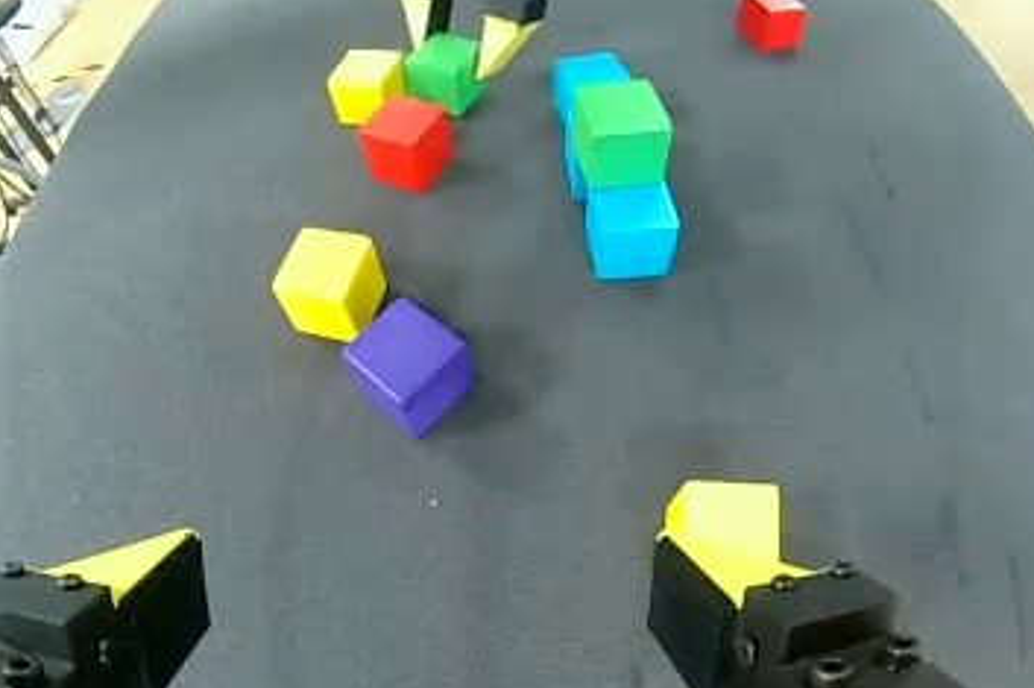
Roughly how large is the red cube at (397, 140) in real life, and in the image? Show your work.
Real size ≈ 4.2 cm
Edges: (362, 130), (450, 155)
Apparent size = √((450 − 362)² + (155 − 130)²) = 91 px
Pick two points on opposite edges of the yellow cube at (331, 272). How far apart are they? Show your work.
Real size ≈ 4.0 cm
Edges: (316, 335), (342, 233)
Apparent size = √((342 − 316)² + (335 − 233)²) = 105 px
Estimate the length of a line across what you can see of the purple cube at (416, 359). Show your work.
Real size ≈ 3.2 cm
Edges: (377, 399), (447, 328)
Apparent size = √((447 − 377)² + (399 − 328)²) = 100 px
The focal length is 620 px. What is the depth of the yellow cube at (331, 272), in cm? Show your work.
Distance = focal length × real size ÷ apparent size = 620 × 4.0 ÷ 105 = 23.6 cm
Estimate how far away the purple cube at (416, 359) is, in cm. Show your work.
Distance = focal length × real size ÷ apparent size = 620 × 3.2 ÷ 100 = 19.8 cm
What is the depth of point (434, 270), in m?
0.26
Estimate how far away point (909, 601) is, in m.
0.15
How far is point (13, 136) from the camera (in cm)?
137.8
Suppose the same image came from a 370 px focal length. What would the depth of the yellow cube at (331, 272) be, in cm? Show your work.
Distance = focal length × real size ÷ apparent size = 370 × 4.0 ÷ 105 = 14.1 cm
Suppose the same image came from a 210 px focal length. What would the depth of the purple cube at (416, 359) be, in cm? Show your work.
Distance = focal length × real size ÷ apparent size = 210 × 3.2 ÷ 100 = 6.7 cm
